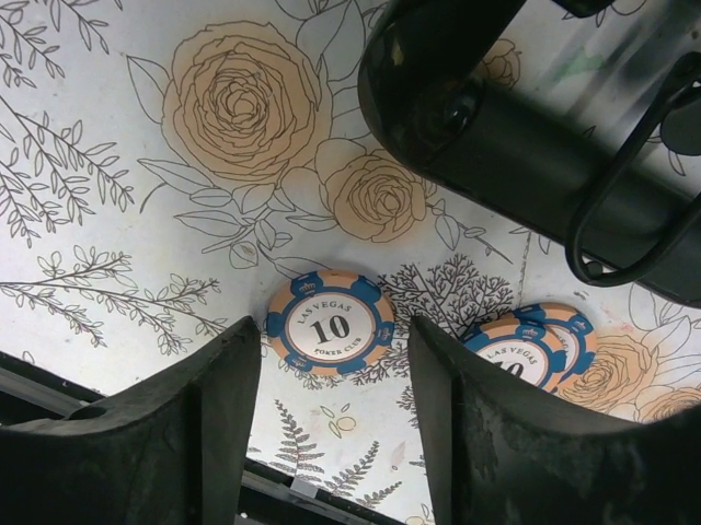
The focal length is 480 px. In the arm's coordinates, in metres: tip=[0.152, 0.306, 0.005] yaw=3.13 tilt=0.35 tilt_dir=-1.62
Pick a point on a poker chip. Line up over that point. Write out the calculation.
Poker chip: pixel (330, 311)
Where the gripper would land: (333, 325)
Gap right in the image ≈ -0.001 m
Gap up in the image ≈ 0.008 m
Image right, in the arm's axes = (cos(yaw), sin(yaw)) = (cos(3.13), sin(3.13)) = (-1.000, 0.012)
Image up, in the arm's axes = (-sin(yaw), cos(yaw)) = (-0.012, -1.000)
Move = gap right × image right + gap up × image up = -0.001 × (-1.000, 0.012) + 0.008 × (-0.012, -1.000) = (0.001, -0.008) m
Goal = tip + move = (0.152, 0.306) + (0.001, -0.008) = (0.153, 0.298) m
Distance to move = √(0.001² + (-0.008)²) = 0.008 m
Lined up before the move (within 0.02 m)? 0.008 < 0.02, so yes
